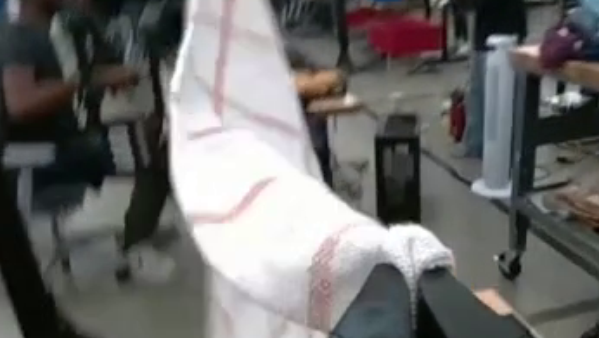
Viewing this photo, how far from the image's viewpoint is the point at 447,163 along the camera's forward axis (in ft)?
12.165

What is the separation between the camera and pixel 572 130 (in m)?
2.204

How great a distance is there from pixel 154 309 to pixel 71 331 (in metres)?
1.759

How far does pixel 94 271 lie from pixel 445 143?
2.505 metres

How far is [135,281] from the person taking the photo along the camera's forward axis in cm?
267.5

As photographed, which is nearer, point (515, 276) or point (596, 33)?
point (596, 33)

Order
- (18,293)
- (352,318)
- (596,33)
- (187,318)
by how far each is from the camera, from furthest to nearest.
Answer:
(187,318), (596,33), (18,293), (352,318)

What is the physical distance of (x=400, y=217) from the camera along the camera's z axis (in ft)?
9.654

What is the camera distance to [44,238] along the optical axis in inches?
119.12

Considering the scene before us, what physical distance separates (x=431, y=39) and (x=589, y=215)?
2.958m

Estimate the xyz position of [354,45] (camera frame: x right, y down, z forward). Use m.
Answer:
(0.578, -1.268, 5.855)

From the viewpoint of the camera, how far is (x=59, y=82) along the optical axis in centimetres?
239.2

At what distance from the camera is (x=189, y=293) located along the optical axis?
253.6 centimetres

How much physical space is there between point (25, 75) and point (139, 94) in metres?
0.506

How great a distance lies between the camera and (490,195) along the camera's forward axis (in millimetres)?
3213

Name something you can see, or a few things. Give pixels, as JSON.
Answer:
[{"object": "towel", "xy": [246, 151]}]

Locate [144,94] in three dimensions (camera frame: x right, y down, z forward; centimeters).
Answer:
(-59.4, -28.6, 226.6)

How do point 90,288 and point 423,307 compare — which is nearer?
point 423,307
